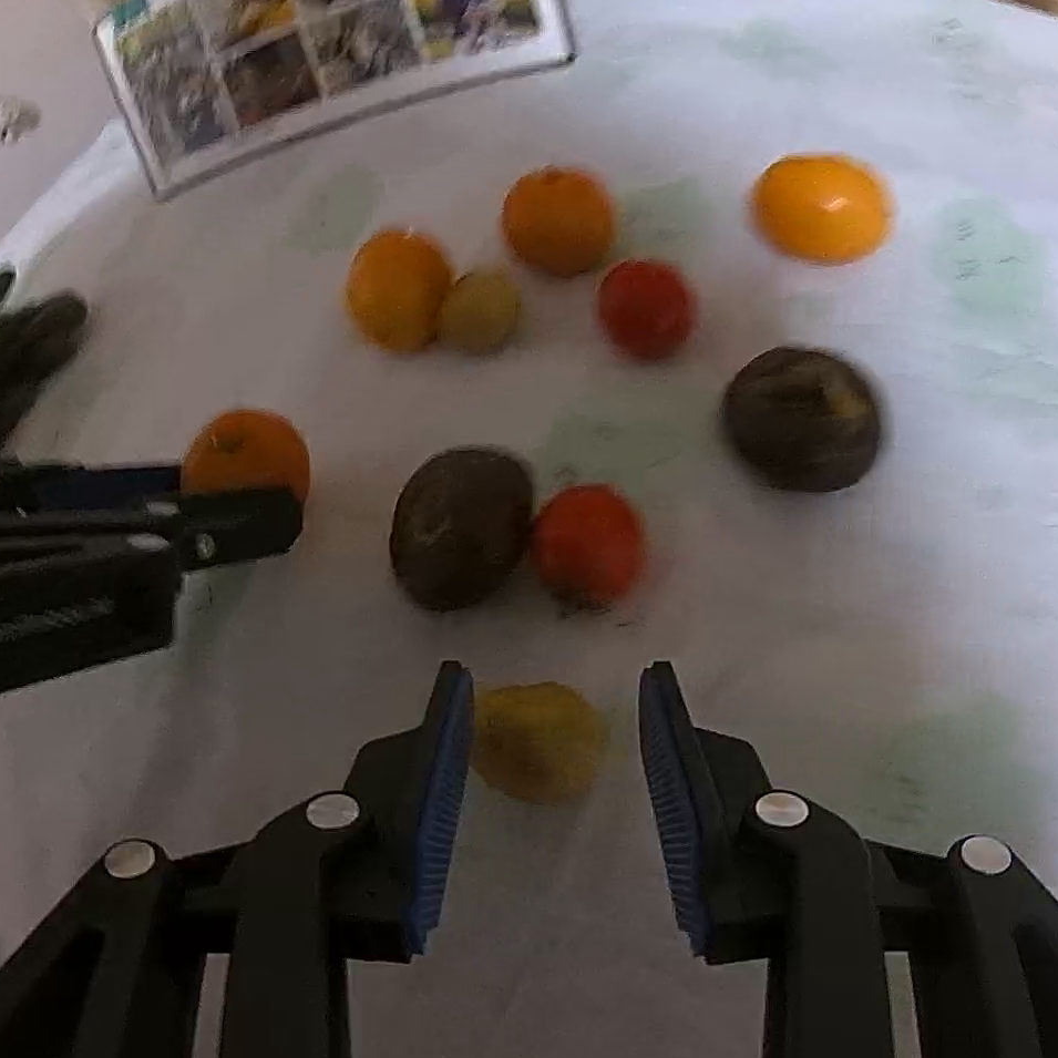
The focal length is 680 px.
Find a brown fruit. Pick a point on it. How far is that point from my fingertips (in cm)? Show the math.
Where the fingertips would meet: pixel (556, 700), depth ~ 12.9 cm
Brown fruit: pixel (461, 524), depth ~ 15.4 cm
Forward = object depth - fingertip depth = 15.4 - 12.9 = 2.5 cm
Right of the fingertips ~ -2.1 cm
Down from the fingertips ~ -3.4 cm
Total distance = sqrt(forward**2 + right**2 + down**2) = sqrt(2.5**2 + (-2.1)**2 + (-3.4)**2) = 4.7 cm
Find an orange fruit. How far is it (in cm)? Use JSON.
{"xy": [819, 209], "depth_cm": 17.9}
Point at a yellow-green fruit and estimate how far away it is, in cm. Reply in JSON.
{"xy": [542, 739], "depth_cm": 13.0}
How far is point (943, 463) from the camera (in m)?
0.156
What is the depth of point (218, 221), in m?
0.324
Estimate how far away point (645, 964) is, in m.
0.119
